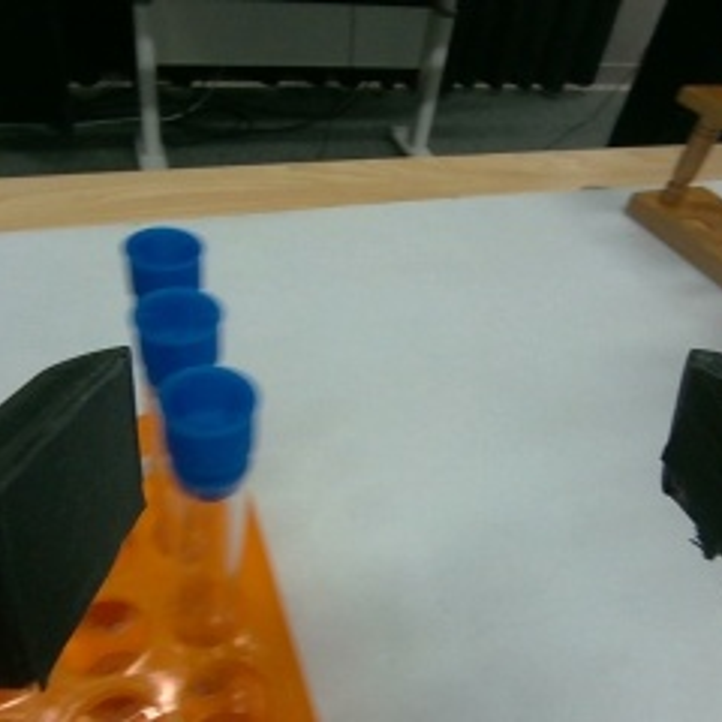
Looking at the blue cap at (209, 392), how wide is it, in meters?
0.013 meters.
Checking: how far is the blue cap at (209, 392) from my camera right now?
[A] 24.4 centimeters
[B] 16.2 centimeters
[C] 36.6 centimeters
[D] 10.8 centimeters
D
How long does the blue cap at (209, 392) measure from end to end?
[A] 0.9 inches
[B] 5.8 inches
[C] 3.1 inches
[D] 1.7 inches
A
